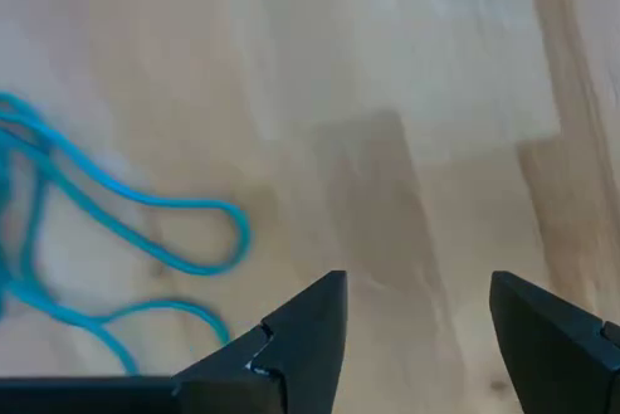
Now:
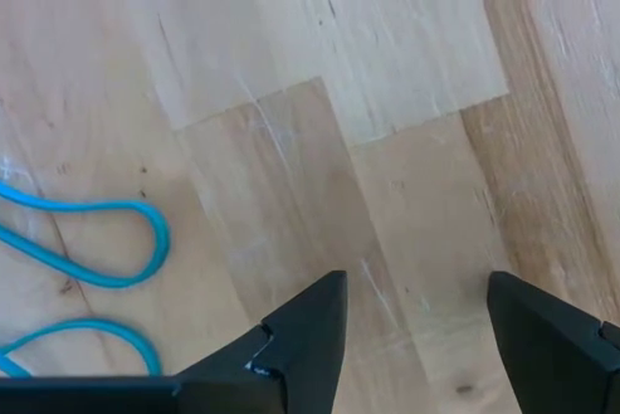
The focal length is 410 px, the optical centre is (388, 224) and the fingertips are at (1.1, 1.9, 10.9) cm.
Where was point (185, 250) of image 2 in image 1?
[264, 246]
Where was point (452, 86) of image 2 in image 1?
[511, 123]
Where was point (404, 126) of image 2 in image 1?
[466, 152]
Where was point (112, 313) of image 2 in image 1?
[194, 297]
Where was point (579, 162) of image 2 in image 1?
[617, 194]
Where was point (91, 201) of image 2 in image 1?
[187, 200]
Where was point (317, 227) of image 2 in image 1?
[380, 232]
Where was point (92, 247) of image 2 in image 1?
[183, 238]
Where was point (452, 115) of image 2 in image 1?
[508, 146]
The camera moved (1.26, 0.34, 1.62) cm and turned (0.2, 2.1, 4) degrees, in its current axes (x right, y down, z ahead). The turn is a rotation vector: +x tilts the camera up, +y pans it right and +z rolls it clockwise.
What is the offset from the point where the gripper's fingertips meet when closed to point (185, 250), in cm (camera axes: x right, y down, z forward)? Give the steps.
Match in image 1: (264, 246)
Lens distortion: small
Corrected for the turn = (264, 246) rotated by (-0.2, -2.1, -4) degrees = (249, 257)
Disparity in x = 249 - 185 = 64 px
Pixels from centre = 249 - 388 = -139 px
Depth = (focal length * move right - pixels from centre * move ahead) / disparity = (410 * 1.26 - (-139) * 1.62) / 64 = (516.6 - (-225.18)) / 64 = 741.78 / 64 = 11.6 cm
Right of the camera = (x - centre x) * depth / focal length = (185 - 388) * 11.6 / 410 = -5.7 cm
Down from the camera = (y - centre y) * depth / focal length = (250 - 224) * 11.6 / 410 = 0.7 cm
From the fingertips = (right, down, depth) - fingertips = (-5.7, 0.7, 11.6) - (1.1, 1.9, 10.9) = (-6.8, -1.2, 0.7) cm
Between the fingers? no
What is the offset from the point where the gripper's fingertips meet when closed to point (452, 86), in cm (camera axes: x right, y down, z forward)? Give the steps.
Match in image 1: (511, 123)
Lens distortion: small
Corrected for the turn = (511, 123) rotated by (-0.2, -2.1, -4) degrees = (488, 118)
Disparity in x = 488 - 452 = 36 px
Pixels from centre = 488 - 388 = 100 px
Depth = (focal length * move right - pixels from centre * move ahead) / disparity = (410 * 1.26 - 100 * 1.62) / 36 = (516.6 - 162) / 36 = 354.6 / 36 = 9.9 cm
Right of the camera = (x - centre x) * depth / focal length = (452 - 388) * 9.9 / 410 = 1.5 cm
Down from the camera = (y - centre y) * depth / focal length = (86 - 224) * 9.9 / 410 = -3.3 cm
From the fingertips = (right, down, depth) - fingertips = (1.5, -3.3, 9.9) - (1.1, 1.9, 10.9) = (0.4, -5.2, -1.0) cm
Between the fingers? no
